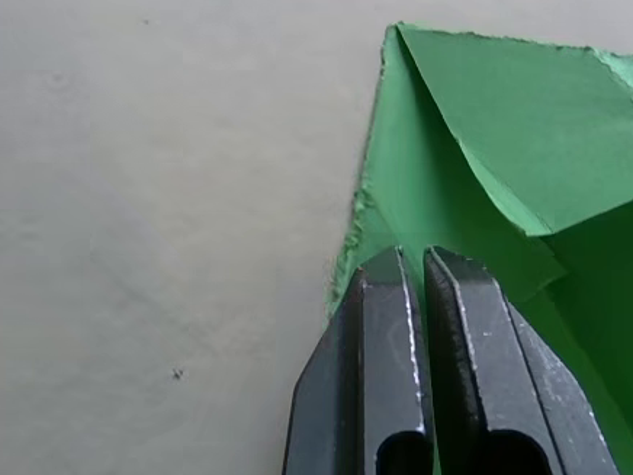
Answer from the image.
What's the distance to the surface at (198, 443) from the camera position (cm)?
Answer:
The depth is 8.0 cm.
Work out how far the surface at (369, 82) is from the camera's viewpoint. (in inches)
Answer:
Around 5.1 in.
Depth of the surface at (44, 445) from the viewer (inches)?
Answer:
Approximately 2.9 in.
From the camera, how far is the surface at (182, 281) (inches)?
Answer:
Maybe 3.5 in.
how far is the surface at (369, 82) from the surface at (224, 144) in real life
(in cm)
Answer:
I get 4.2 cm.
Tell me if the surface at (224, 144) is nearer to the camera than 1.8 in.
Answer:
No
